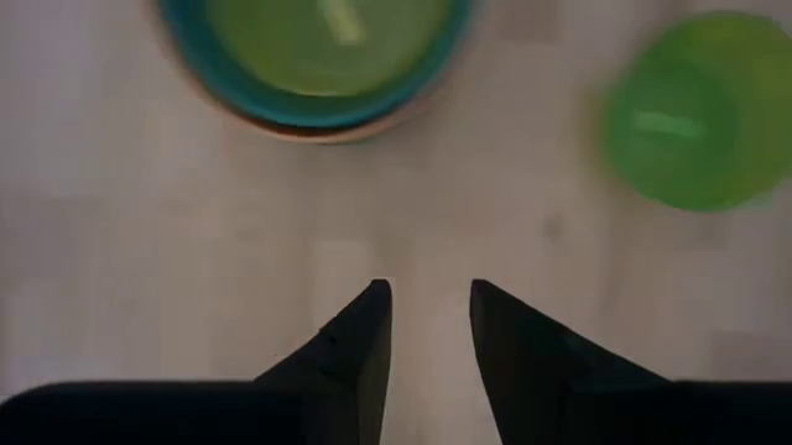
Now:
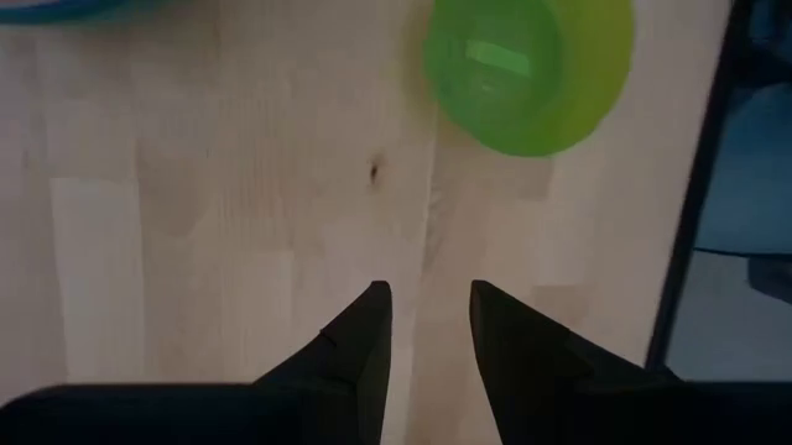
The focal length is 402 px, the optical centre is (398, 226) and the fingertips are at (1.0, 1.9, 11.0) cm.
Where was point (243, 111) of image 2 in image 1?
[447, 189]
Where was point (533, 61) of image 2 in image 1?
[701, 124]
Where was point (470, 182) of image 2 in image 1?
[644, 237]
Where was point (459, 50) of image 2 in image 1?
[629, 123]
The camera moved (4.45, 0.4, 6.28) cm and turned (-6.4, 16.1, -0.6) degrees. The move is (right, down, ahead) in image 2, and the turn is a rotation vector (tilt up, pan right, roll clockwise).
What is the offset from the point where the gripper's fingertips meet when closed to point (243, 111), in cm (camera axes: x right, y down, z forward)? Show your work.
Same point in image 1: (447, 189)
Lens distortion: small
With the camera's turn undone = (447, 189) rotated by (6.4, -16.1, 0.6) degrees = (334, 142)
Disparity in x = 334 - 243 = 91 px
Pixels from centre = 334 - 398 = -64 px
Depth = (focal length * move right - pixels from centre * move ahead) / disparity = (402 * 4.45 - (-64) * 6.28) / 91 = (1788.9 - (-401.92)) / 91 = 2190.82 / 91 = 24.1 cm
Right of the camera = (x - centre x) * depth / focal length = (243 - 398) * 24.1 / 402 = -9.3 cm
Down from the camera = (y - centre y) * depth / focal length = (111 - 226) * 24.1 / 402 = -6.9 cm
Offset = (right, down, depth) - fingertips = (-9.3, -6.9, 24.1) - (1.0, 1.9, 11.0) = (-10.3, -8.8, 13.1) cm
Between the fingers? no
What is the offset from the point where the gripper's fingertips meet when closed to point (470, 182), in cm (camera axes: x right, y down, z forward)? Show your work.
Same point in image 1: (644, 237)
Lens distortion: small
With the camera's turn undone = (644, 237) rotated by (6.4, -16.1, 0.6) degrees = (509, 195)
Disparity in x = 509 - 470 = 39 px
Pixels from centre = 509 - 398 = 111 px
Depth = (focal length * move right - pixels from centre * move ahead) / disparity = (402 * 4.45 - 111 * 6.28) / 39 = (1788.9 - 697.08) / 39 = 1091.82 / 39 = 28.0 cm
Right of the camera = (x - centre x) * depth / focal length = (470 - 398) * 28.0 / 402 = 5.0 cm
Down from the camera = (y - centre y) * depth / focal length = (182 - 226) * 28.0 / 402 = -3.1 cm
Offset = (right, down, depth) - fingertips = (5.0, -3.1, 28.0) - (1.0, 1.9, 11.0) = (4.0, -5.0, 17.0) cm
Between the fingers? no
